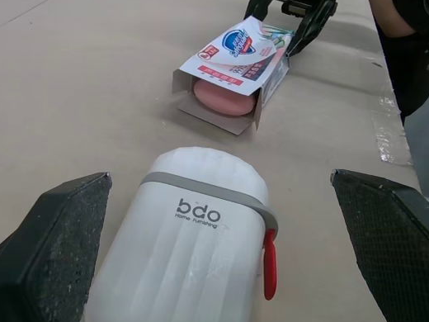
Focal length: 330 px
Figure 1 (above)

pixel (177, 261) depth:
0.123 m
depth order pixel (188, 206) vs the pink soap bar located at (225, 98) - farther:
The pink soap bar located at (225, 98)
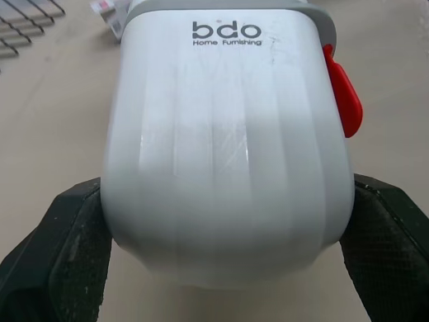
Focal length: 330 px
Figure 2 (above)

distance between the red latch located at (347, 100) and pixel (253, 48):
0.035 m
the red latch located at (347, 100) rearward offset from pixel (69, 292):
0.041 m
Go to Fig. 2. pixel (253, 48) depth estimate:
0.090 m
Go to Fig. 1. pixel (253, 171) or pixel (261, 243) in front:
Pixel (261, 243)
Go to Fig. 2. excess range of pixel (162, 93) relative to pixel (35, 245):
0.021 m
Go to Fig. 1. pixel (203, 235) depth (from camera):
0.133 m
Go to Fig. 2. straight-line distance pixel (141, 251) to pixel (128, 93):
0.040 m
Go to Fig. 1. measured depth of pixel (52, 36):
0.302 m
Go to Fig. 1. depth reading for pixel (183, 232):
0.132 m
